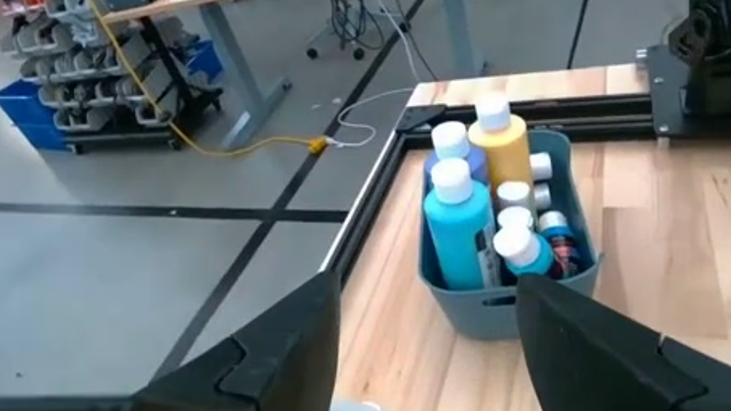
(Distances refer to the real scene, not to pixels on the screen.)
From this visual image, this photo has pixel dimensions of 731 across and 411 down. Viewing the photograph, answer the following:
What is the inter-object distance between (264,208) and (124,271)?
0.629 meters

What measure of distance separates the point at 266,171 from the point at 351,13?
63.69 inches

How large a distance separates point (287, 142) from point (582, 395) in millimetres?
2645

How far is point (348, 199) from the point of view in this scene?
2.154m

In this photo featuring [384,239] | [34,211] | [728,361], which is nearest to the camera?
[728,361]

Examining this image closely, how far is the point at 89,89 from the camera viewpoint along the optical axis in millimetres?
2903

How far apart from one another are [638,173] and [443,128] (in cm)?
26.7

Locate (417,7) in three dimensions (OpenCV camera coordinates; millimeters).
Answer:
(365, -1374, 3607)

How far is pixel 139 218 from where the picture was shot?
8.192 ft

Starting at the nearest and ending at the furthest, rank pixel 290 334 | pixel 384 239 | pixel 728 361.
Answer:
pixel 290 334, pixel 728 361, pixel 384 239

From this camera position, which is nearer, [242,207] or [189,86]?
[242,207]

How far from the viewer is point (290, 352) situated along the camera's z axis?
72 mm

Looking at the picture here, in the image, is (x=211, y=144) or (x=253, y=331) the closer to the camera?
(x=253, y=331)

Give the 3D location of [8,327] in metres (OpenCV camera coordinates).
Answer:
(-1.426, 0.490, 2.113)

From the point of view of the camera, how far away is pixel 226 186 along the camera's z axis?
2504 millimetres

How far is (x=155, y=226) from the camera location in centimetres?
239.2

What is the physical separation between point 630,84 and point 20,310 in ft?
7.908

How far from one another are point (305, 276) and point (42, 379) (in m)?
0.976

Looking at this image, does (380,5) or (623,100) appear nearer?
(623,100)

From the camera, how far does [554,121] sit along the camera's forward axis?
2.104 ft

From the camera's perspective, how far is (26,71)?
301.5 centimetres

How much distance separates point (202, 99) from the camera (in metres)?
3.110

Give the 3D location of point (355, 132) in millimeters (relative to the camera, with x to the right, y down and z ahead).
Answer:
(-49, -354, 2561)
